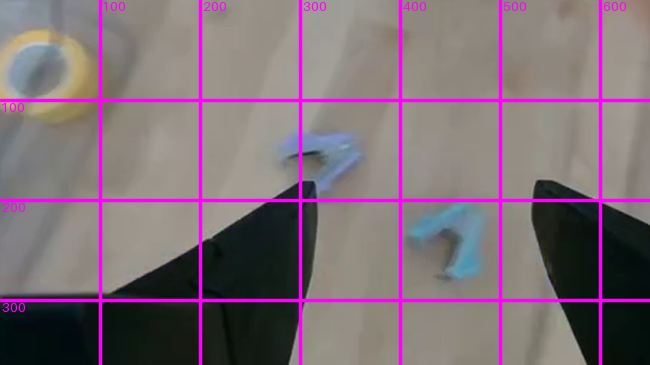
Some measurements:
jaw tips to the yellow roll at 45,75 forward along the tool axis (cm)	20.0
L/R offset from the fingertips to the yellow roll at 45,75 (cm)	23.7 to the left
